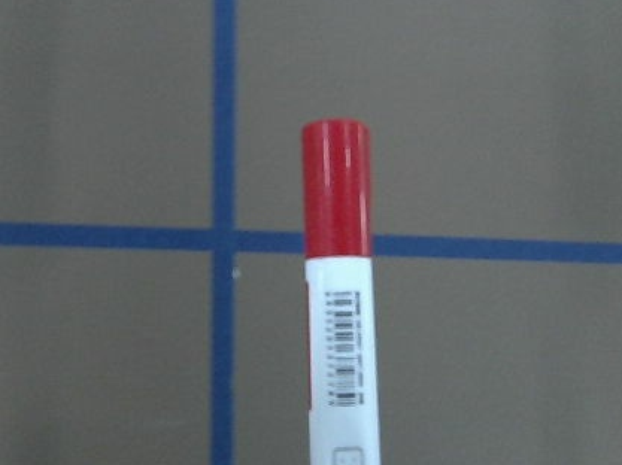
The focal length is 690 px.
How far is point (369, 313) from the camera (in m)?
0.147
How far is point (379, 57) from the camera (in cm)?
31.9
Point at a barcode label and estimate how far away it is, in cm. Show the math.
Location: (343, 304)
Edges: (342, 290), (345, 405)
Size in pixels = √((345 - 342)² + (405 - 290)²) = 115 px
Actual size ≈ 2.3 cm
Distance from the camera = focal length × actual size / size in pixels = 690 × 2.3 / 115 = 13.8 cm
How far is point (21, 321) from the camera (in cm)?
29.7
